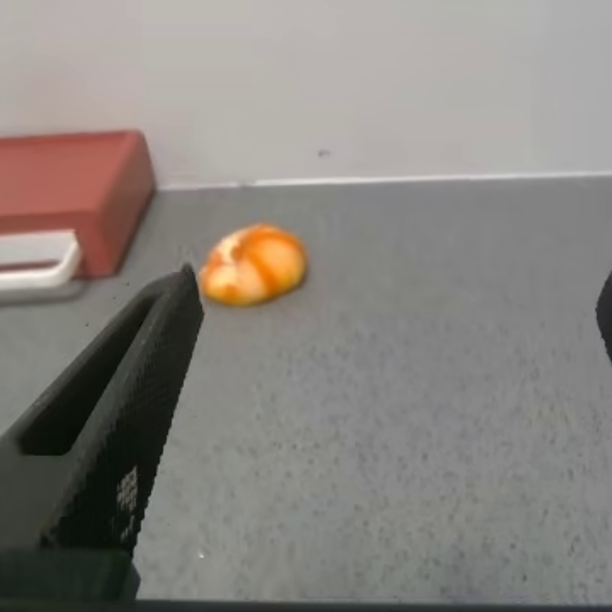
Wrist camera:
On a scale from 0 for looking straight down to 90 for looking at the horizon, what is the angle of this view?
53 degrees
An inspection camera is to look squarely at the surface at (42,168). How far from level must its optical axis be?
88 degrees
